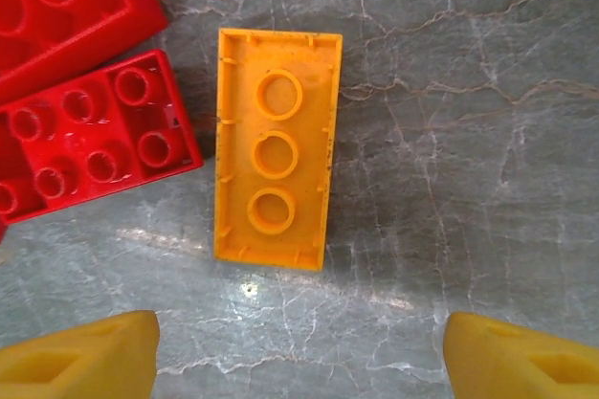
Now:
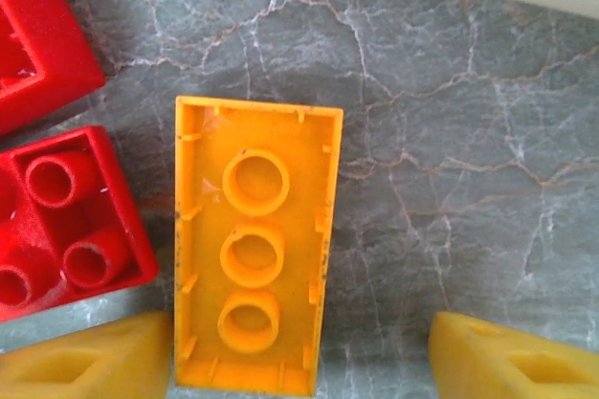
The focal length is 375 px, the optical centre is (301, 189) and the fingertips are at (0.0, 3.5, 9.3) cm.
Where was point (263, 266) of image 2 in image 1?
[283, 165]
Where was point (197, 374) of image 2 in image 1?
[231, 253]
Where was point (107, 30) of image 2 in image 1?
out of view
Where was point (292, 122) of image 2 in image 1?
[304, 47]
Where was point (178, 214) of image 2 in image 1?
[219, 119]
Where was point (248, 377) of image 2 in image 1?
[270, 256]
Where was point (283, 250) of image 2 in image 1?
[298, 149]
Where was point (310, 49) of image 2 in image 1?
out of view
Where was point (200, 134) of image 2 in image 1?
[236, 59]
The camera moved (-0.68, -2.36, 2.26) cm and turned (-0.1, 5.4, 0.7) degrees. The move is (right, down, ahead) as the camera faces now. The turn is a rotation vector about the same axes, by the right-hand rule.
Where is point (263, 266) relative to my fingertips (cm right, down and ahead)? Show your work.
Same point in image 1: (283, 165)
Lens distortion: small
With the camera's turn undone = (283, 165) rotated by (0.1, -5.4, -0.7) degrees = (247, 165)
Shift in y = 165 - 266 = -101 px
Pixels from centre = 165 - 189 = -24 px
Depth = (focal length · move down - pixels from centre · move ahead) / shift = (375 · (-2.36) - (-24) · 2.26) / (-101) = (-885 - (-54.24)) / (-101) = -830.76 / (-101) = 8.2 cm
Right of the camera = (x - centre x) · depth / focal length = (263 - 301) · 8.2 / 375 = -0.8 cm
Down from the camera = (y - centre y) · depth / focal length = (266 - 189) · 8.2 / 375 = 1.7 cm
From the fingertips = (right, down, depth) - fingertips = (-0.8, 1.7, 8.2) - (0.0, 3.5, 9.3) = (-0.8, -1.8, -1.1) cm
Would closing now pinch that exact spot? no
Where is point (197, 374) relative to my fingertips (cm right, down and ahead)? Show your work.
Same point in image 1: (231, 253)
Lens distortion: small
With the camera's turn undone = (231, 253) rotated by (0.1, -5.4, -0.7) degrees = (194, 255)
Shift in y = 255 - 374 = -119 px
Pixels from centre = 255 - 189 = 66 px
Depth = (focal length · move down - pixels from centre · move ahead) / shift = (375 · (-2.36) - 66 · 2.26) / (-119) = (-885 - 149.16) / (-119) = -1034.16 / (-119) = 8.7 cm
Right of the camera = (x - centre x) · depth / focal length = (197 - 301) · 8.7 / 375 = -2.4 cm
Down from the camera = (y - centre y) · depth / focal length = (374 - 189) · 8.7 / 375 = 4.3 cm
From the fingertips = (right, down, depth) - fingertips = (-2.4, 4.3, 8.7) - (0.0, 3.5, 9.3) = (-2.4, 0.8, -0.6) cm
Would closing now pinch that exact spot? maybe
